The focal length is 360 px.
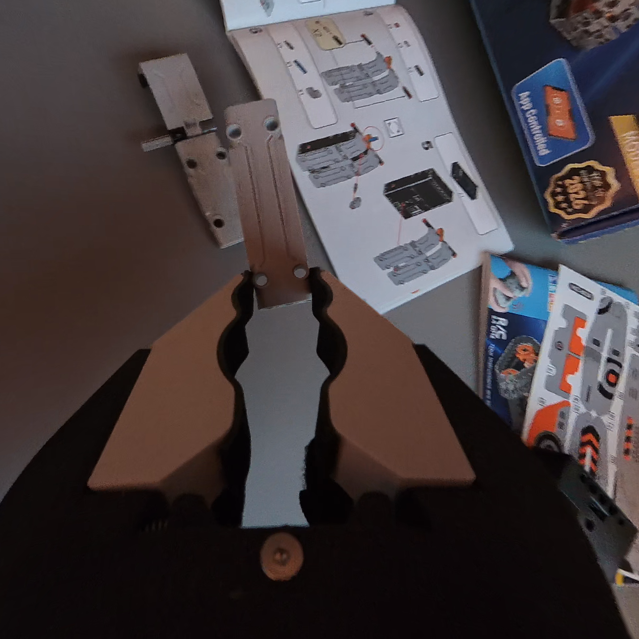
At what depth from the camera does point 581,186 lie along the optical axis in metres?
0.211

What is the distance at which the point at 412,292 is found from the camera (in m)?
0.218

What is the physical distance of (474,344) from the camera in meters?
0.230

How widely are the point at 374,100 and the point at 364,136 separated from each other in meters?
0.025

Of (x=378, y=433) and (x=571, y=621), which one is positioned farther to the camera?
(x=378, y=433)

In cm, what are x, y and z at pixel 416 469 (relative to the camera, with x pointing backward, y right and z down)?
(-6.9, 1.7, 2.7)

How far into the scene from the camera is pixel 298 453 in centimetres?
18.5

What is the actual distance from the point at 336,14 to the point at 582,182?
0.588 ft

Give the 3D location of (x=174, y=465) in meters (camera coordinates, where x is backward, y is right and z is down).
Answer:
(-0.065, -0.027, 0.027)

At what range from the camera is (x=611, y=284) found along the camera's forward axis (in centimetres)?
27.5

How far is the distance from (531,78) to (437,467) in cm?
24.5

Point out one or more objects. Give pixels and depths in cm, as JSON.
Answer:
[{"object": "open instruction booklet", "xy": [360, 137], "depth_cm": 21.8}, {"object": "dark blue box", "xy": [583, 62], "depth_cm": 20.2}, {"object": "sticker sheet", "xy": [611, 425], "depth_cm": 25.4}, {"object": "long grey panel", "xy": [265, 192], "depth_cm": 14.5}, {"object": "grey assembly", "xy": [193, 150], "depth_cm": 17.3}]

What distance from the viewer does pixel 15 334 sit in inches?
5.82

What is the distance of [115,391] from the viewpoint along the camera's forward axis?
78 mm

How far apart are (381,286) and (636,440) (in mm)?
201

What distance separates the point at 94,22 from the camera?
175mm
